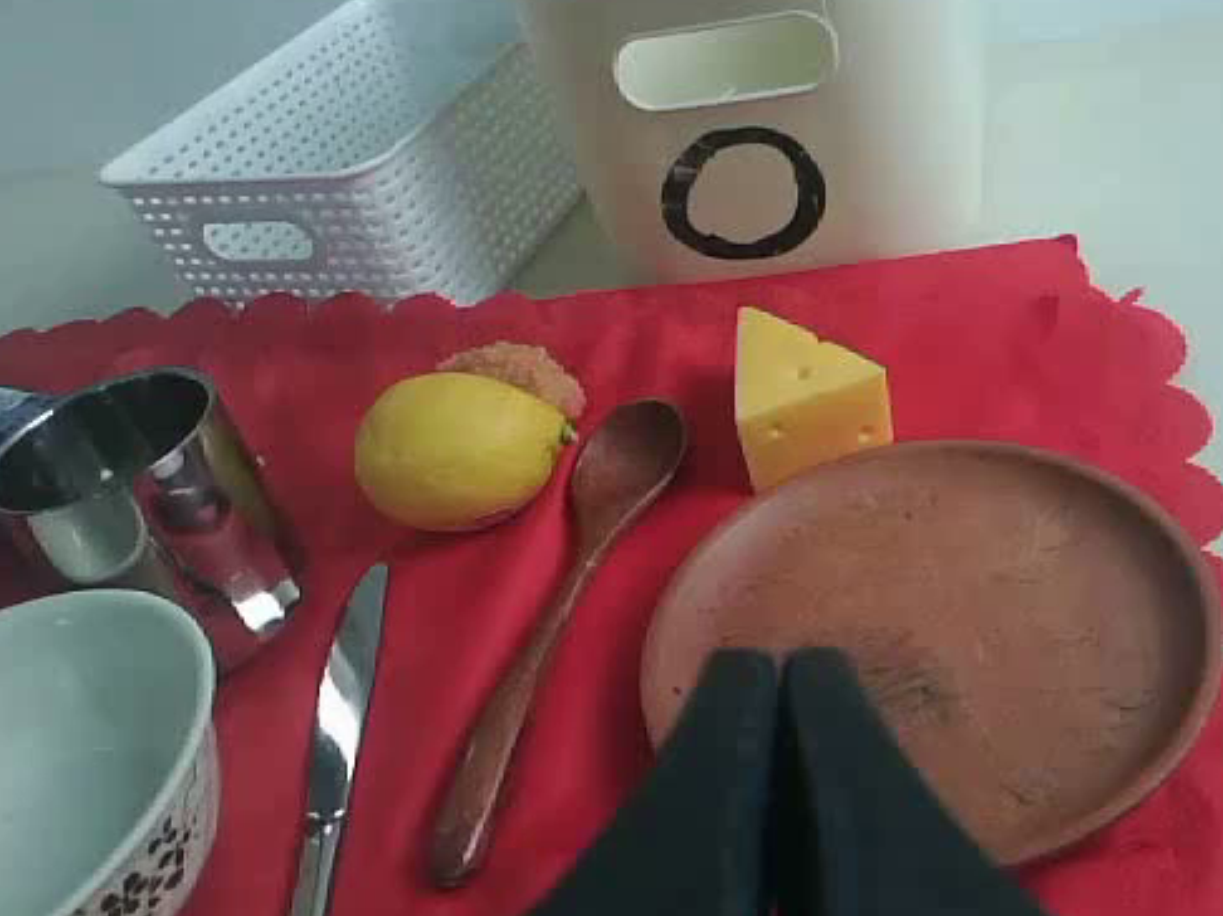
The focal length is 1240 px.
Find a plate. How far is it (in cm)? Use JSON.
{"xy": [980, 625], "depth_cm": 33.1}
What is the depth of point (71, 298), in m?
0.626
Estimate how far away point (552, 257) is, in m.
0.566
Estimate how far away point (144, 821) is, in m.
0.276
